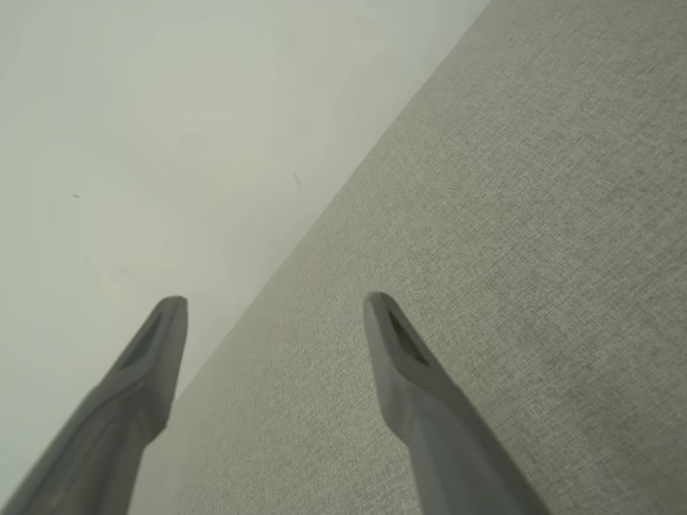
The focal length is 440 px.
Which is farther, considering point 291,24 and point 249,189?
point 249,189

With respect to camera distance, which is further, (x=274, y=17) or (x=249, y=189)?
(x=249, y=189)

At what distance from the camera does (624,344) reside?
0.159 metres

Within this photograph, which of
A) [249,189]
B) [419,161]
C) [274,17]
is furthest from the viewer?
[249,189]

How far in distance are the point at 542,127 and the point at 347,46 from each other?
14.61 inches

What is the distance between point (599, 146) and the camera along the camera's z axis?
0.684 feet

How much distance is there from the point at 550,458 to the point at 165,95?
560 millimetres

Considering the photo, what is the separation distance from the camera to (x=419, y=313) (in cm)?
24.7

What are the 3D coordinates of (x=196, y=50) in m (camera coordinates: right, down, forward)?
(-0.175, -0.247, 0.530)

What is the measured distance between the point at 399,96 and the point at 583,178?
414 mm

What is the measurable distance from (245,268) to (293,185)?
0.154 meters

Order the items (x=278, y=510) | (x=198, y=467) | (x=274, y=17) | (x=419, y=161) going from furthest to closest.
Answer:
(x=274, y=17) > (x=198, y=467) > (x=419, y=161) > (x=278, y=510)

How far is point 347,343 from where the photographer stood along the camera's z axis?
0.290 metres

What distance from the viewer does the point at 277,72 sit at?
0.553m

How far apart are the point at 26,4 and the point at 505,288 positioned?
0.594m

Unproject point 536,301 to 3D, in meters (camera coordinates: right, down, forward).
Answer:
(0.081, 0.019, 0.194)

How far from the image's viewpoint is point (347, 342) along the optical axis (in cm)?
29.1

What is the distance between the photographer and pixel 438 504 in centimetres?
6.6

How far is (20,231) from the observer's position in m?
0.605

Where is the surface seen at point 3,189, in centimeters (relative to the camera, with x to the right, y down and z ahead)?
(-47.5, -9.8, 57.3)

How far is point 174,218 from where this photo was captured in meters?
0.625

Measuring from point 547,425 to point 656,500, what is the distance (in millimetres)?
40

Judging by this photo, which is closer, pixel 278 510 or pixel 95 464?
pixel 95 464
